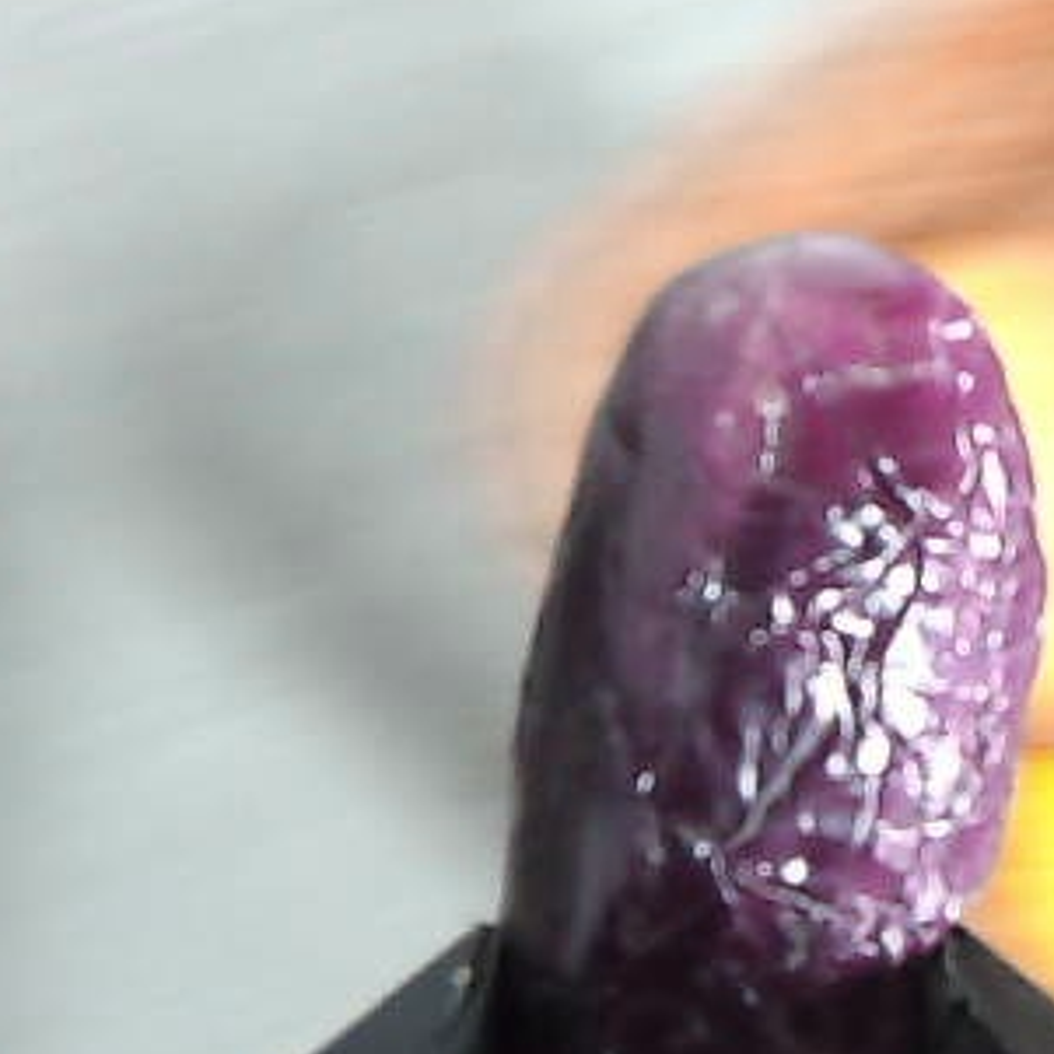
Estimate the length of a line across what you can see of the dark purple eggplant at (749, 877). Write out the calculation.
Physical span ≈ 3.3 cm
Edges: (515, 836), (953, 914)
Span in pixels = sqrt((953 - 515)^2 + (914 - 836)^2) = 445 px
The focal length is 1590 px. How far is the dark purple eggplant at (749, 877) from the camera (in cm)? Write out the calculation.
Depth = focal length * physical span / span in pixels = 1590 * 3.3 / 445 = 11.8 cm
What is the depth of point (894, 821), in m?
0.115
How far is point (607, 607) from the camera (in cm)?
11.4
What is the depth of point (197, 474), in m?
0.355
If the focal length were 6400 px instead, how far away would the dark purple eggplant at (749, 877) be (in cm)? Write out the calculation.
Depth = focal length * physical span / span in pixels = 6400 * 3.3 / 445 = 47.5 cm
